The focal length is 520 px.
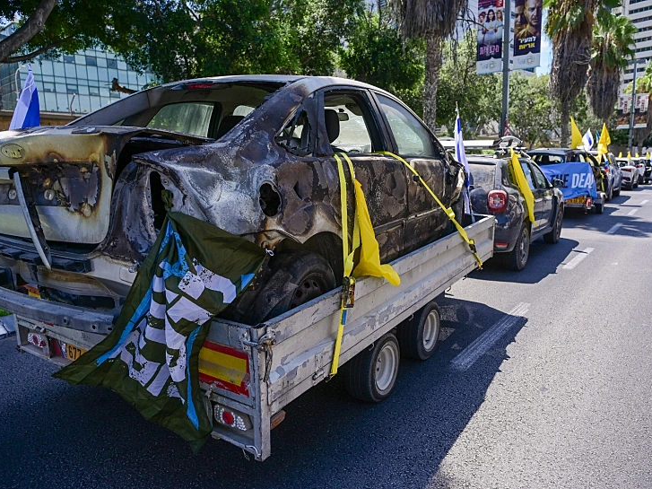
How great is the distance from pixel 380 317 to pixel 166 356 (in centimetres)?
149

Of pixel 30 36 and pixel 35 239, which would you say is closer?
pixel 35 239

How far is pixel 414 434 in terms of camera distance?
3.46 metres

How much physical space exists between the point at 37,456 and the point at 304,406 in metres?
1.73

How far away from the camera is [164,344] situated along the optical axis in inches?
101

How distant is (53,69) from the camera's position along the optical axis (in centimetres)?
2871

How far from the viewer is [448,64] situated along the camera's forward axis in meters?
27.7

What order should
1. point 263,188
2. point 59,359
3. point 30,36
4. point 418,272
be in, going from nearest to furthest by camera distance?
point 263,188 → point 59,359 → point 418,272 → point 30,36

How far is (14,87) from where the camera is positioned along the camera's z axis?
89.5ft

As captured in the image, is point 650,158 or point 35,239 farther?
point 650,158

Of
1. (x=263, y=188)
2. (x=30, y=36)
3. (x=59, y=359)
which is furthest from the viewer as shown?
(x=30, y=36)

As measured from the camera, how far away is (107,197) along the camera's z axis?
282 centimetres

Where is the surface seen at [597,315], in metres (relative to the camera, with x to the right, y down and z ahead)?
(3.17, 0.83, 6.03)

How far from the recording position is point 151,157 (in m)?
2.48

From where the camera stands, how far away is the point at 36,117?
695cm

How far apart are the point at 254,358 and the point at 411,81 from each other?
674 inches

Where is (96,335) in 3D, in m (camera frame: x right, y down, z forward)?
(-1.27, 0.50, 2.90)

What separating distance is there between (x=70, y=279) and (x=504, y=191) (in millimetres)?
6270

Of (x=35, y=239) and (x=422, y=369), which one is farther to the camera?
(x=422, y=369)

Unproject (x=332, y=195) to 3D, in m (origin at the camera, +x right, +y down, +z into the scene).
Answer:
(0.04, -0.31, 3.28)

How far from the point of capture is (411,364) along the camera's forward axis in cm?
458

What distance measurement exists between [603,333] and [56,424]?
5106 millimetres

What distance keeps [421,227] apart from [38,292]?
2995mm
